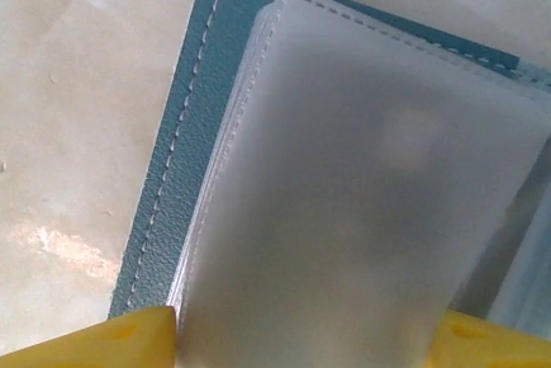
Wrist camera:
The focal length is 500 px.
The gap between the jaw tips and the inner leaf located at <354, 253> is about 0.023 m.
